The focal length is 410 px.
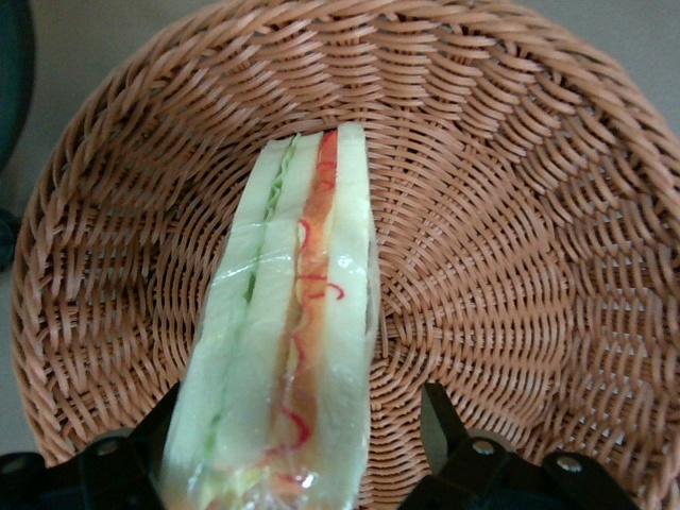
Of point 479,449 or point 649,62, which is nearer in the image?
point 479,449

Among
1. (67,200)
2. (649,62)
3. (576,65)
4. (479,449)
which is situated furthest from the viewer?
(649,62)

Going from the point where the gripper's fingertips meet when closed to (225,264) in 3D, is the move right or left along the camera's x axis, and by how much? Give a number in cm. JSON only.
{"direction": "left", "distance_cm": 2.7}

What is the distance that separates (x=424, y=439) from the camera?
14.3 cm

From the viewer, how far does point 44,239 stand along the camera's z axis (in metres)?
0.17

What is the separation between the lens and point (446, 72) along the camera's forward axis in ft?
0.55

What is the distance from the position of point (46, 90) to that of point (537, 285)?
263mm

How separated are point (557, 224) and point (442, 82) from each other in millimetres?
85

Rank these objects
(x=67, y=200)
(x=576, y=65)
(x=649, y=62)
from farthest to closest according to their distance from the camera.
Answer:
(x=649, y=62)
(x=67, y=200)
(x=576, y=65)

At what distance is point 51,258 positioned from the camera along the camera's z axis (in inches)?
7.00

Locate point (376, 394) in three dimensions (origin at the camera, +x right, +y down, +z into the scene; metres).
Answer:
(0.017, 0.068, 0.209)

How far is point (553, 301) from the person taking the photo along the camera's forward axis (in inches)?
7.86

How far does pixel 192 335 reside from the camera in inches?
8.41

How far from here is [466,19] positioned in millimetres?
148

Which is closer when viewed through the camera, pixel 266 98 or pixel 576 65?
pixel 576 65

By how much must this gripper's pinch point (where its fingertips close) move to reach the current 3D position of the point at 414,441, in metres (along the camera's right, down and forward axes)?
(0.049, 0.041, 0.049)

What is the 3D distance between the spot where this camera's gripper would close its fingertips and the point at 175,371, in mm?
92

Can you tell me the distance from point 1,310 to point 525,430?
288 millimetres

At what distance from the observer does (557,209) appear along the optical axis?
0.618 feet

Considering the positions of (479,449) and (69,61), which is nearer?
(479,449)

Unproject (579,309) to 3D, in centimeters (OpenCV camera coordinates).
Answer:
(11.4, 2.4, 19.7)

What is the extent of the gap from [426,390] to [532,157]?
0.11 metres

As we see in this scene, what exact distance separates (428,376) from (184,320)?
0.419 ft

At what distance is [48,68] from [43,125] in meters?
0.03

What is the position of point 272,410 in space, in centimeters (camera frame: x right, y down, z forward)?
(-1.8, 3.8, 10.3)

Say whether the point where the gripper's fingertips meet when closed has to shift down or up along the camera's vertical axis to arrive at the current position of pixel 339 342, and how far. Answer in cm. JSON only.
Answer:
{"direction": "up", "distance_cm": 3.0}

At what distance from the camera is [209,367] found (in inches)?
4.48
